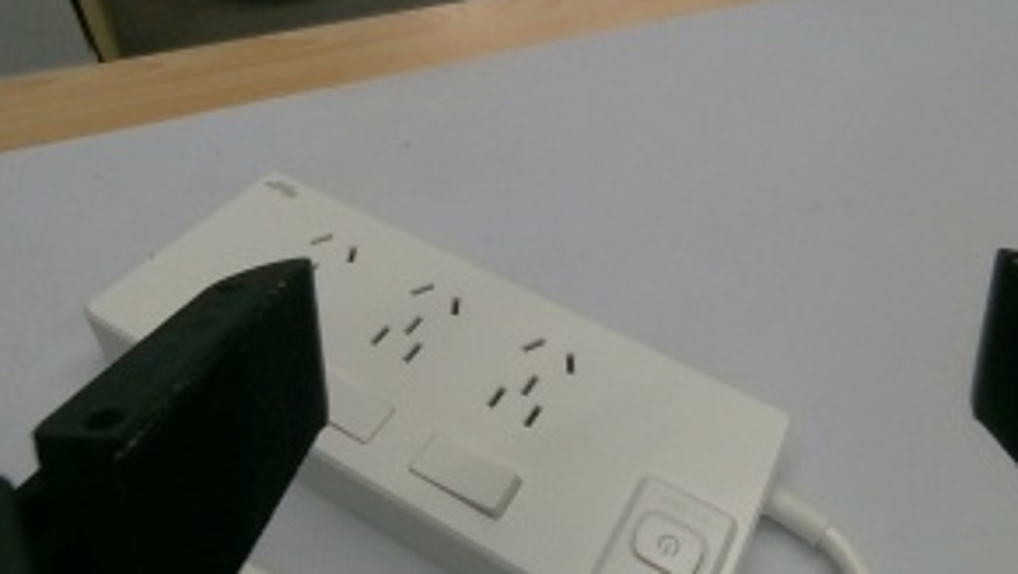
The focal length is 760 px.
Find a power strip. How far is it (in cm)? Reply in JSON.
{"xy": [547, 456], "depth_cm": 21.9}
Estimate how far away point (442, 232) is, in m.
0.32
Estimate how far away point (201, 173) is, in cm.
32.8
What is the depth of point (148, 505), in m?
0.06
